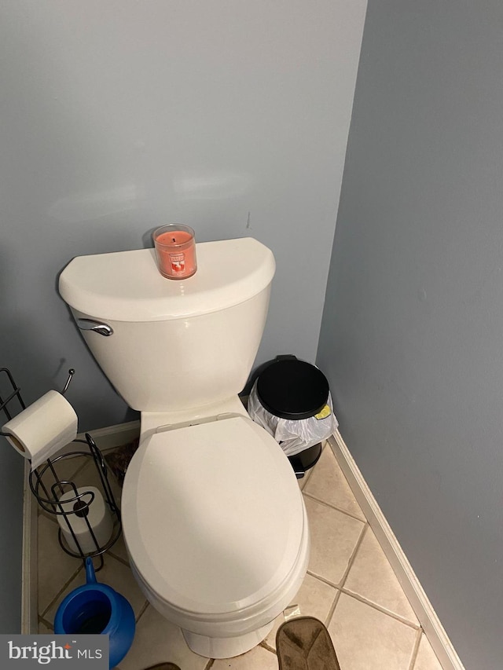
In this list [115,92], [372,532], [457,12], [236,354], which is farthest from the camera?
[372,532]

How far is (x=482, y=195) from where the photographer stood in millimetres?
772

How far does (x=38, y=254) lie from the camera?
1.10m

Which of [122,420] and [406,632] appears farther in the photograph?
[122,420]

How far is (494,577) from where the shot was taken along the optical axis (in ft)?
2.97

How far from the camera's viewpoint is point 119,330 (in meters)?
1.02

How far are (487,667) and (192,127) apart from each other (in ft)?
4.16

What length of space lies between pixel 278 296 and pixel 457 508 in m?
0.70

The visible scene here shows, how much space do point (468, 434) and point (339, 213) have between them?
632mm

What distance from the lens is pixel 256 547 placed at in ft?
3.04

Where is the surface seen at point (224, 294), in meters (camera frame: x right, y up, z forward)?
(-0.06, 0.09, 1.02)

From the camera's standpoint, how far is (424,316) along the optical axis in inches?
38.5

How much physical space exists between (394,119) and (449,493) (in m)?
0.77

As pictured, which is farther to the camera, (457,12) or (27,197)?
(27,197)

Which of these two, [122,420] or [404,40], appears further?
[122,420]

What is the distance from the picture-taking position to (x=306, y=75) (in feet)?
3.36

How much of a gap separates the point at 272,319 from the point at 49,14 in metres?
0.87

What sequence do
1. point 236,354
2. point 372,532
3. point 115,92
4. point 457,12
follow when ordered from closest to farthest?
1. point 457,12
2. point 115,92
3. point 236,354
4. point 372,532

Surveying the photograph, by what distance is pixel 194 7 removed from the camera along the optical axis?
2.92 feet

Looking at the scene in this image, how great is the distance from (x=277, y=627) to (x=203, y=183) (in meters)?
1.10

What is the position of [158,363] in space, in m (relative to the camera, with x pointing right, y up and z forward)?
(-0.21, -0.06, 1.08)

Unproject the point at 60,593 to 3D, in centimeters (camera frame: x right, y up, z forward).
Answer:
(-50, -67, 125)

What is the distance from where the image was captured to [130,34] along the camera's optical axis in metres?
0.89
